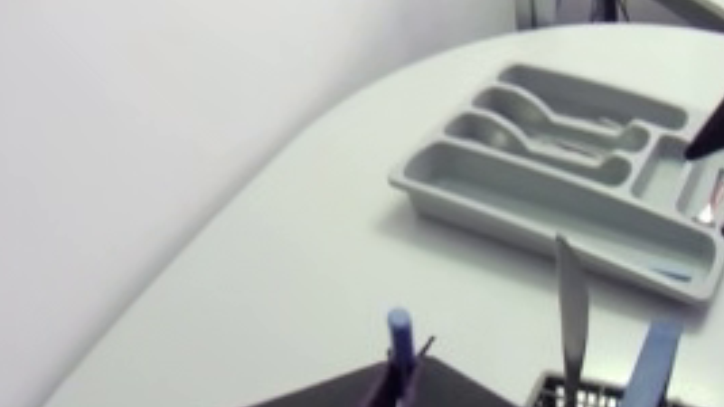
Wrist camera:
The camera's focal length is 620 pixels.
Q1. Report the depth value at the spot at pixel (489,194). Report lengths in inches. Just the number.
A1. 27.1

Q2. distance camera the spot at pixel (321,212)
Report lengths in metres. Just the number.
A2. 0.738

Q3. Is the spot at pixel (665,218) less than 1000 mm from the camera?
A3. yep

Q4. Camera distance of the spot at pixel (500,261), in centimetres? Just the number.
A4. 61.2

